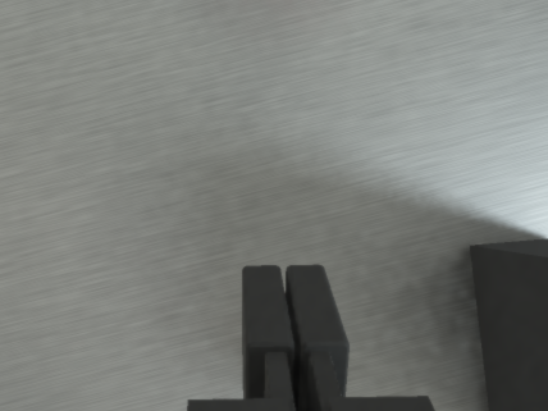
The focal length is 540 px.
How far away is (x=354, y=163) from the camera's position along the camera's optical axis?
8.17 inches

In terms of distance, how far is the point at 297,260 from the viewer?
0.21 meters

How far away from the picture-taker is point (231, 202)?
0.674ft

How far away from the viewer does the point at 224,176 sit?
0.674ft

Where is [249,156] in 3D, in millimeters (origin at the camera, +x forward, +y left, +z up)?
(206, 10, 19)

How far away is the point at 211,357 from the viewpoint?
204 millimetres

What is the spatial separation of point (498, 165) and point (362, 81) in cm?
6.0

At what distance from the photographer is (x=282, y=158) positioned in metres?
0.21

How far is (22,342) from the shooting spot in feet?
0.66

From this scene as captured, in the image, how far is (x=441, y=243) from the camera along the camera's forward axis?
8.20 inches

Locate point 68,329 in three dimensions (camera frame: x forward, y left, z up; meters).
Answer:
(0.202, 0.078, -0.047)

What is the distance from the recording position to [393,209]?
8.18 inches

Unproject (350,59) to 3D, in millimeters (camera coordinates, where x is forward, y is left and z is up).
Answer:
(208, -29, 57)
